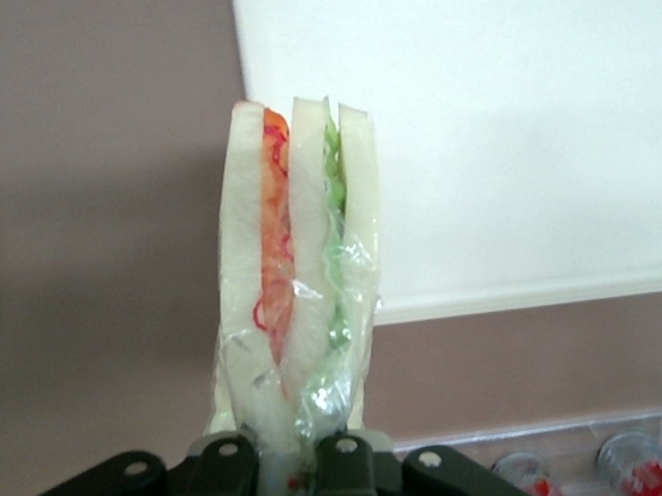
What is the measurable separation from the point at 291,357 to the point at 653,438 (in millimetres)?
450

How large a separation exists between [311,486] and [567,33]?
1.114ft

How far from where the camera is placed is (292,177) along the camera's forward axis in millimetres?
151

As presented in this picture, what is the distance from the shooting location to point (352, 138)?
6.38 inches

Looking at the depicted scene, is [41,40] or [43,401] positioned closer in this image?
[41,40]

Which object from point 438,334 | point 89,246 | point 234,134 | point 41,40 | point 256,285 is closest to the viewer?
point 256,285

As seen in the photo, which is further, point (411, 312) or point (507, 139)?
point (411, 312)

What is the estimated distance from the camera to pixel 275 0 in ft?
1.075

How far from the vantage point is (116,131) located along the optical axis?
35.5 centimetres

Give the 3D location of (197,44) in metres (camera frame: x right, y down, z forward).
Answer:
(-0.087, -0.133, 0.339)

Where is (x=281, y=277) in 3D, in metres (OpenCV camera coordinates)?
(-0.013, 0.008, 0.138)

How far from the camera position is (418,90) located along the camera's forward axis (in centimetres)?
34.7

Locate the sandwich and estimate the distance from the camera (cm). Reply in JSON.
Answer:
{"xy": [295, 269], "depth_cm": 13.9}

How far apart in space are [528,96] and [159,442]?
39.4cm

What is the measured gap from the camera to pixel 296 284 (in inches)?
5.40

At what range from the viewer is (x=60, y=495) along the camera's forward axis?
0.102 m

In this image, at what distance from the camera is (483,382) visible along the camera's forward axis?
1.392 ft

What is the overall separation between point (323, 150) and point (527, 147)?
25.2 centimetres
